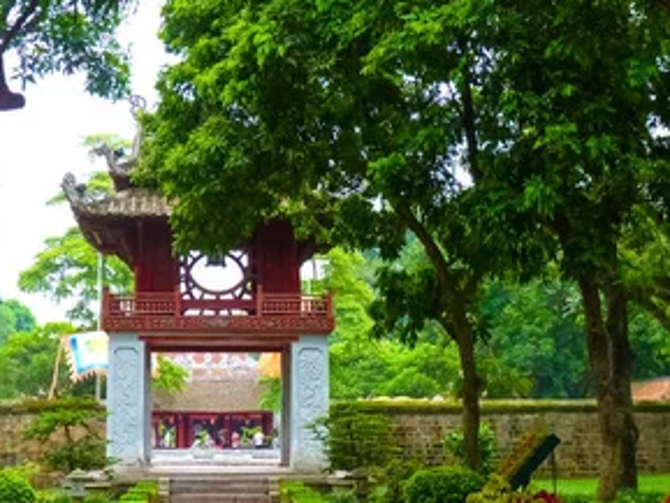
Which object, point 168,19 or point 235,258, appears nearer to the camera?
point 168,19

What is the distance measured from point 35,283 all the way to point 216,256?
15463 millimetres

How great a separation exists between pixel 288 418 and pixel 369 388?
10527mm

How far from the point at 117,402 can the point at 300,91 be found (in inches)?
474

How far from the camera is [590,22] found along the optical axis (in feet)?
36.8

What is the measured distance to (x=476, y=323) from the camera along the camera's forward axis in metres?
16.1

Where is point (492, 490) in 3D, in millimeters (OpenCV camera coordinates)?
(1457, 2215, 11565)

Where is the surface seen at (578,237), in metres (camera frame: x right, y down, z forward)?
(2.25, -0.12, 11.72)

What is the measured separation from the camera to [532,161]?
37.5 ft

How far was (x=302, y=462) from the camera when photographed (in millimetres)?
23693

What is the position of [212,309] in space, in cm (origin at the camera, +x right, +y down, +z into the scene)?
(-241, 114, 2425)

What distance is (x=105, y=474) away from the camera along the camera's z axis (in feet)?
69.8

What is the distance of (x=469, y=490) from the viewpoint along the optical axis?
12.6m

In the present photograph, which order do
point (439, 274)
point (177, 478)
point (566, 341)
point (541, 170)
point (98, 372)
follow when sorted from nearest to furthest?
point (541, 170)
point (439, 274)
point (177, 478)
point (98, 372)
point (566, 341)

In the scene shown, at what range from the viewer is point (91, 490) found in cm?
2013

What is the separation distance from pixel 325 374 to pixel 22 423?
22.0 ft

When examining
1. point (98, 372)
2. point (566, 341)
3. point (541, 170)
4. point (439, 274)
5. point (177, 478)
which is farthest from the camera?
point (566, 341)

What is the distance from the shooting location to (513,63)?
37.0 ft

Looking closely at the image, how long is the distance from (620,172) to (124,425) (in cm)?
1439

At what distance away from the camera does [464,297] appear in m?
14.1

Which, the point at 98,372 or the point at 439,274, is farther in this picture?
the point at 98,372

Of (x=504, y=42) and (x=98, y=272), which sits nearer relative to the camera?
(x=504, y=42)

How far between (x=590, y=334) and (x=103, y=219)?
11429mm
